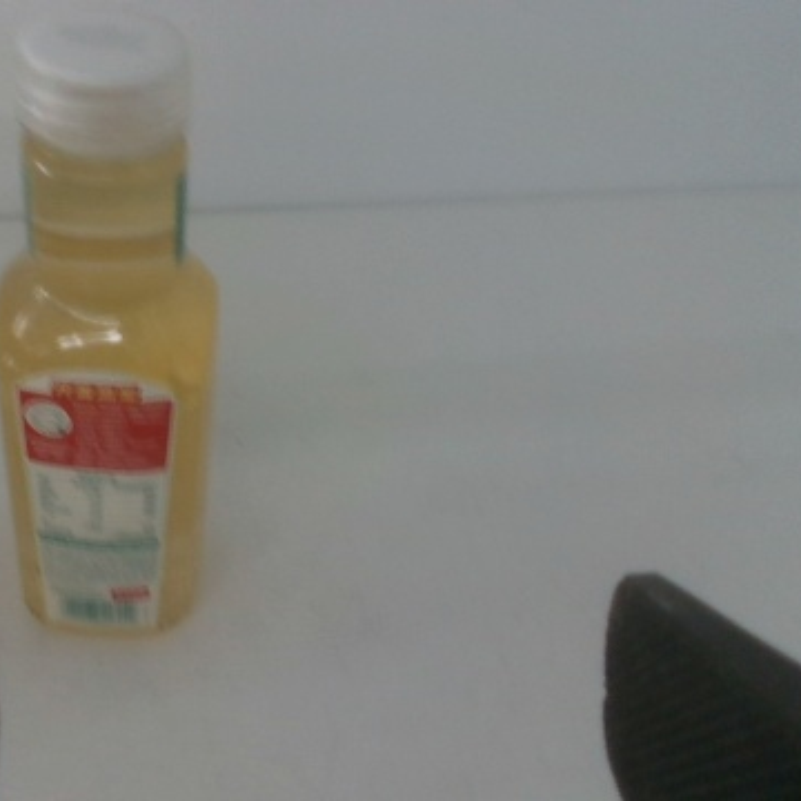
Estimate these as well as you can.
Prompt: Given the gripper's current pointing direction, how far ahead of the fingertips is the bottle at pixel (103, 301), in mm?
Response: That'd be 142 mm.

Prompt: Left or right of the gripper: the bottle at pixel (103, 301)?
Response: Left, no doubt.

